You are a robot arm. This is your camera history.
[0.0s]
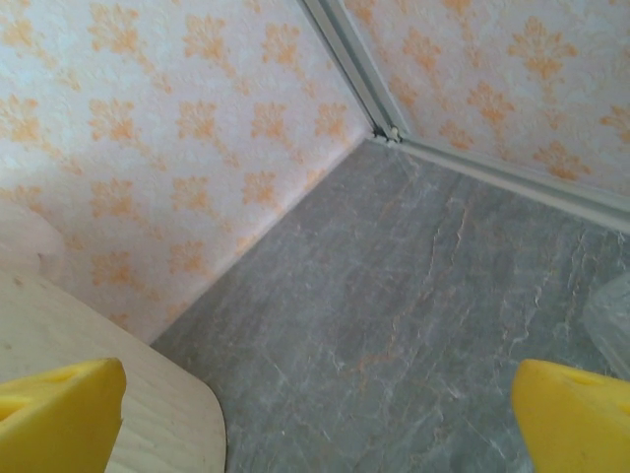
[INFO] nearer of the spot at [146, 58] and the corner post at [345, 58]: The spot at [146, 58]
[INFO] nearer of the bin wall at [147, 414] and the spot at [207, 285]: The bin wall at [147, 414]
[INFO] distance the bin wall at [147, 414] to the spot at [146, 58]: 367 millimeters
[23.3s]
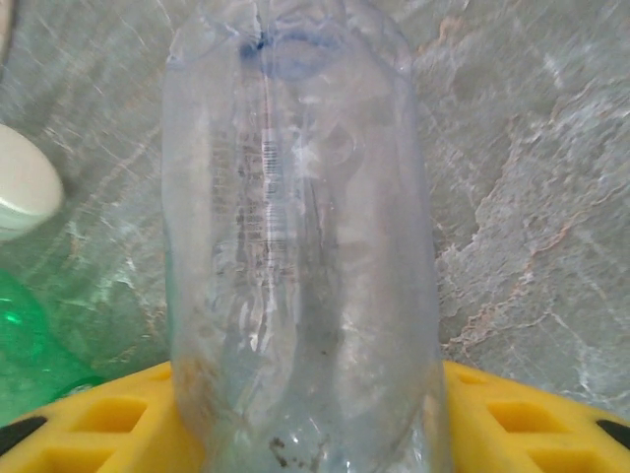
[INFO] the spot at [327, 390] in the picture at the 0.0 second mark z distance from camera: 327 millimeters
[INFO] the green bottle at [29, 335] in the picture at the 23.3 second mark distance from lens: 156 millimeters
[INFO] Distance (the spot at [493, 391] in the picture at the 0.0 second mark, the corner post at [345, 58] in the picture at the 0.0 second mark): 425 millimeters
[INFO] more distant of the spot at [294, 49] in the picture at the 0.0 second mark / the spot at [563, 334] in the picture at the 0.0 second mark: The spot at [294, 49] in the picture at the 0.0 second mark
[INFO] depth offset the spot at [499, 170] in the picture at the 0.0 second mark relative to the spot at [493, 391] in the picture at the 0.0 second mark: 161 millimeters
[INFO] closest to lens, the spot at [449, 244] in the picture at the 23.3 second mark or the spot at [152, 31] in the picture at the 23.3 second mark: The spot at [449, 244] in the picture at the 23.3 second mark
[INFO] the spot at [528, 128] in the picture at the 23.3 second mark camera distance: 126 millimeters
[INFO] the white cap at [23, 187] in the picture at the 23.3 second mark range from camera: 132 millimeters
